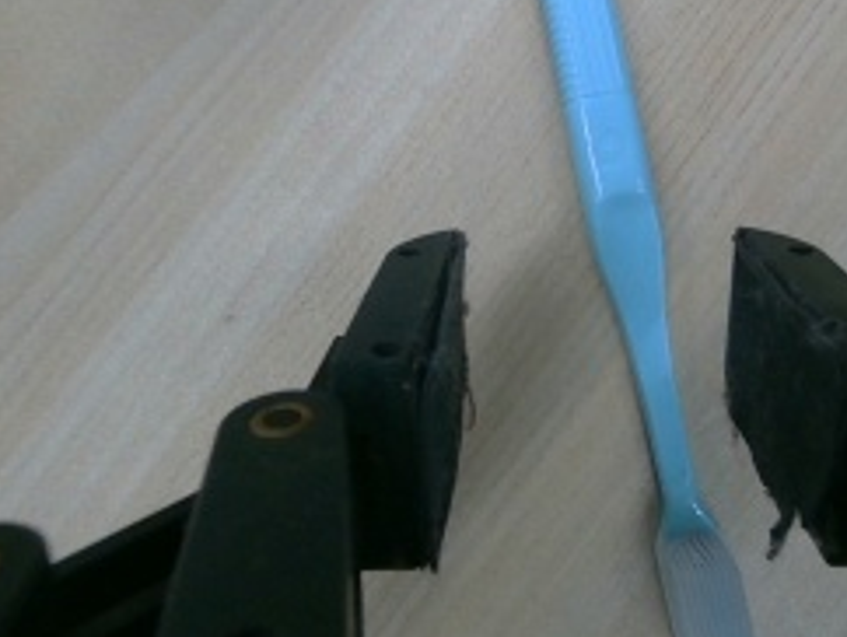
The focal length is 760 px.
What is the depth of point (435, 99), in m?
0.138
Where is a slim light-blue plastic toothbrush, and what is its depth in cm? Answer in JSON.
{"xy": [603, 148], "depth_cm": 13.0}
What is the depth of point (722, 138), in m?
0.139
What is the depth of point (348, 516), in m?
0.057
